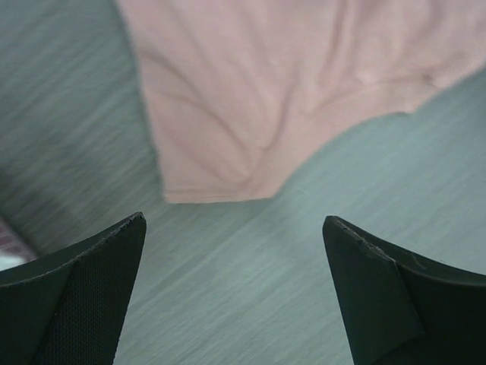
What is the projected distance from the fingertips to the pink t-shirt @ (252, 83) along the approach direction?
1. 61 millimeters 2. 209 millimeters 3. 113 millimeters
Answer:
3. 113 millimeters
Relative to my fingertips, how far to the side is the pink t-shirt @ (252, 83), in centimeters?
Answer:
Right by 1.1 centimeters.
